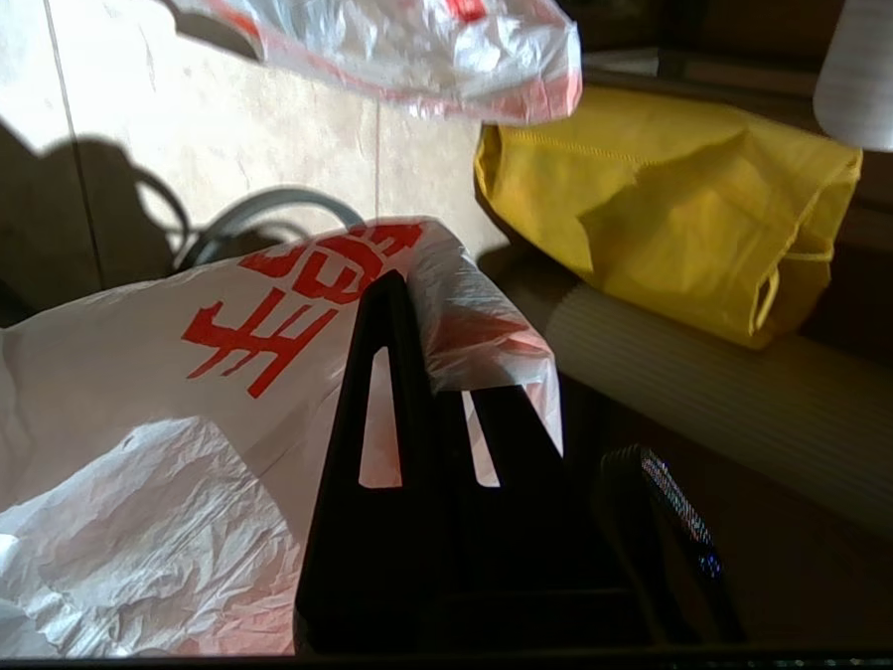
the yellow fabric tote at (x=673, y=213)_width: 222 mm
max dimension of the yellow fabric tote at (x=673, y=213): 367 mm
